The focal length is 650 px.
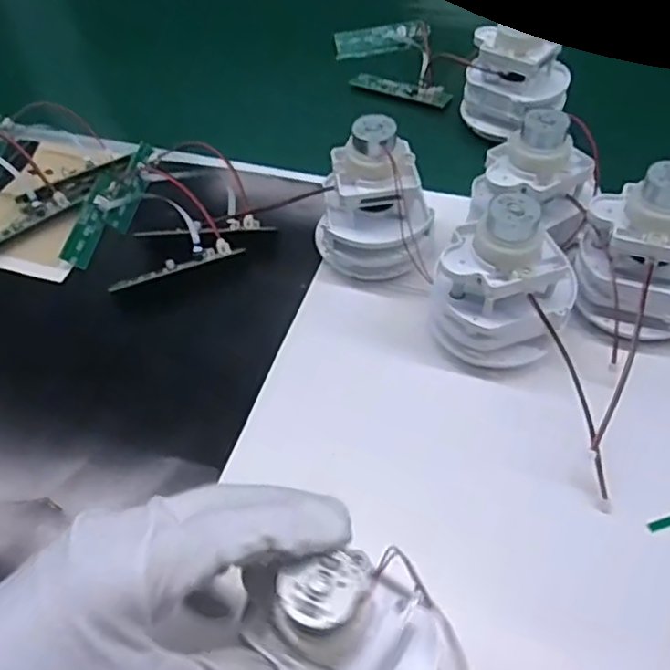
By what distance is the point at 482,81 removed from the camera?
46.5 centimetres

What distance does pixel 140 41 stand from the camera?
1.126 m

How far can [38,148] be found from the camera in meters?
0.507

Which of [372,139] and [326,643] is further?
[372,139]

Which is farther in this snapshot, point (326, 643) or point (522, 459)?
point (522, 459)

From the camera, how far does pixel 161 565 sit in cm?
18.3

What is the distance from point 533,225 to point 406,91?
268 millimetres

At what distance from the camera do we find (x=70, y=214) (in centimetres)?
43.4

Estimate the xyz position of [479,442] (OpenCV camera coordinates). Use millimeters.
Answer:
(82, 61, 371)

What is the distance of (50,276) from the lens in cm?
41.1

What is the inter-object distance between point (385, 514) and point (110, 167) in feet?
0.998

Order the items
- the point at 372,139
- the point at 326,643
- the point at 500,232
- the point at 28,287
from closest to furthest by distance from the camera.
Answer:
the point at 326,643, the point at 500,232, the point at 372,139, the point at 28,287

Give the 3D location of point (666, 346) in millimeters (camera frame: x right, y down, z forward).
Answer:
(177, 6, 347)

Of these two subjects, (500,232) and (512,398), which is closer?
(500,232)

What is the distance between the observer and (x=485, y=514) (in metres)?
0.363

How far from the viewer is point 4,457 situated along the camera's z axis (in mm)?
331

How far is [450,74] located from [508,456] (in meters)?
0.305

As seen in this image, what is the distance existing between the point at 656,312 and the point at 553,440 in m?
0.088

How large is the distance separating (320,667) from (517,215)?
20.3 cm

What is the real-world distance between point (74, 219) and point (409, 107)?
0.271 metres

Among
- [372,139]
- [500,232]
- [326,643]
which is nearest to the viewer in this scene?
[326,643]

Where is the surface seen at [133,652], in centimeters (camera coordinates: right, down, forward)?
(-5.7, 9.0, 18.5)

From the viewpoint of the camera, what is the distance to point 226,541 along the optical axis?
0.190 metres
